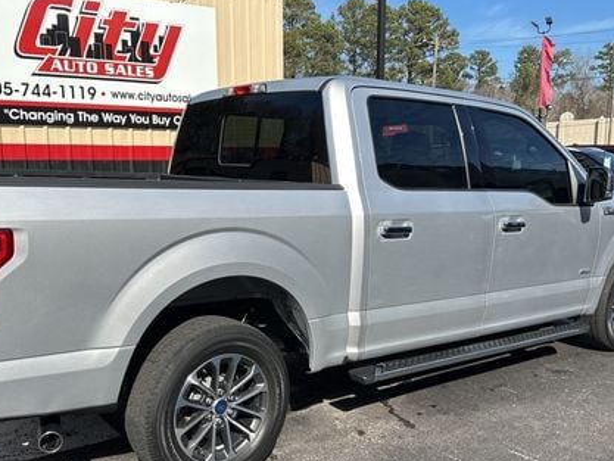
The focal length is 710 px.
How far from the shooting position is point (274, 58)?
514 inches

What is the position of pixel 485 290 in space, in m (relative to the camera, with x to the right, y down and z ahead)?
(1.12, 0.39, 4.56)

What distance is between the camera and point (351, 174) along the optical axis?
12.5 ft

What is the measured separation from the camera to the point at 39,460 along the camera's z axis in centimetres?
360

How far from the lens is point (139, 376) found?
3.13m

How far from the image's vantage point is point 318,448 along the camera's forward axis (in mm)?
3887

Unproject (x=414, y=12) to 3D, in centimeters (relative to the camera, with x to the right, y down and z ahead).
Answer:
(862, -1759, 5955)

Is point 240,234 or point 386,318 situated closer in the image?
point 240,234

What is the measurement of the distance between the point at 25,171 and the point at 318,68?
48.8 m

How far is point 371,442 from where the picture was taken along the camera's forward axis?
3988 mm

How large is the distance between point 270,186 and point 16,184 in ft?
4.05

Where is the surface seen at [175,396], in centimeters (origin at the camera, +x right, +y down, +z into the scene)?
(-60, 76, 315)

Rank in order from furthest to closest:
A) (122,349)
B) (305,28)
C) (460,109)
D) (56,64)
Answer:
(305,28) > (56,64) > (460,109) > (122,349)

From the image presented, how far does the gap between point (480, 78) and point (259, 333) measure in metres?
82.8

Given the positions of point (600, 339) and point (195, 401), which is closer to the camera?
point (195, 401)

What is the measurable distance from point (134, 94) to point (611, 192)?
8036 millimetres

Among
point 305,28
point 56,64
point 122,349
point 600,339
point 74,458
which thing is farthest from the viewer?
point 305,28

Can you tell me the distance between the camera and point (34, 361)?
9.00ft

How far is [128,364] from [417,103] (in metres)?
2.32

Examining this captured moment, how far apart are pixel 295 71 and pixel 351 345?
48281mm

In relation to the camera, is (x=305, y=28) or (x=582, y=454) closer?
(x=582, y=454)

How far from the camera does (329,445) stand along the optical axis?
3.93 m

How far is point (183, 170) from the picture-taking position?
5.06 m
